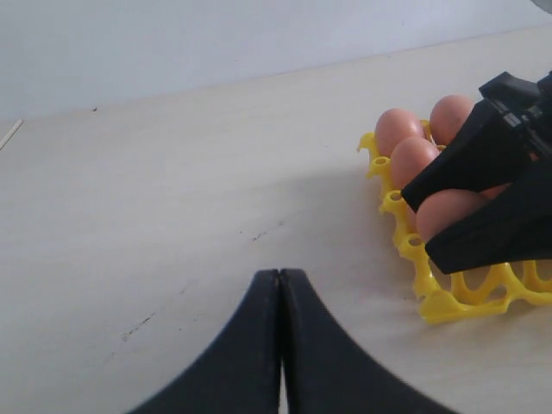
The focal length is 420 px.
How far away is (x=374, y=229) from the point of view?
35.7cm

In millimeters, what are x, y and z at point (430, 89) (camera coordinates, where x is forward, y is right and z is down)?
(555, 203, -128)

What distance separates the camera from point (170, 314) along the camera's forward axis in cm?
31.9

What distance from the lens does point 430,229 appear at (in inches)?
10.21

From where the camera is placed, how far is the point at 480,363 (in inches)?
10.06

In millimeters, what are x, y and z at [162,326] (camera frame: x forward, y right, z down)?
(311, -82, 101)

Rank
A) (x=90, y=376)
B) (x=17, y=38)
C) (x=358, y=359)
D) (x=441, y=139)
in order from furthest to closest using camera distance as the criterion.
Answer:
1. (x=17, y=38)
2. (x=441, y=139)
3. (x=90, y=376)
4. (x=358, y=359)

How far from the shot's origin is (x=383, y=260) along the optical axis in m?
0.328

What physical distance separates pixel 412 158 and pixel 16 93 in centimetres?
59.1

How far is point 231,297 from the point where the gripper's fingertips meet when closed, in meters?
0.212

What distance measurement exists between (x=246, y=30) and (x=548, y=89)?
18.31 inches

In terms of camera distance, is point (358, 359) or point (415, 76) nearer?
point (358, 359)

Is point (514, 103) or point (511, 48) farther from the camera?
point (511, 48)

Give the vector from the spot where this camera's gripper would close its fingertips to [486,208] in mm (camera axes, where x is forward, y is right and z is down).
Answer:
(96, 105, -22)

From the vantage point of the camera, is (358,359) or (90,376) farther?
(90,376)

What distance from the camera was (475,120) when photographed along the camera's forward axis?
25.4 cm

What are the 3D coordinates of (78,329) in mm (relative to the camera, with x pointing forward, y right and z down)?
(323, -147, 106)

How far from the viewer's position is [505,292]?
26.8 cm

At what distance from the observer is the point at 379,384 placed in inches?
2.60

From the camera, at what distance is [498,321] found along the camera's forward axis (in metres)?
0.276

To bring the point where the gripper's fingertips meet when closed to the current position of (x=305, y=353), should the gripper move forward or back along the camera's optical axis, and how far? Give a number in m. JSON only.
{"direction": "back", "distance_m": 0.043}

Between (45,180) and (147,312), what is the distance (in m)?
0.273

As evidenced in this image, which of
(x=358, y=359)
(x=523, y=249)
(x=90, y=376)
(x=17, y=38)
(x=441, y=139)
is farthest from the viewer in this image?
(x=17, y=38)

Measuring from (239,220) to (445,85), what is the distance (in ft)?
1.129

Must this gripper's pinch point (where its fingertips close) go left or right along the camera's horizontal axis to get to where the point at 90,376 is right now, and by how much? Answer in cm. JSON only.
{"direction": "left", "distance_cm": 12.5}

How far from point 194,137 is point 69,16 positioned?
0.247 m

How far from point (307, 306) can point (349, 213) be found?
0.290 meters
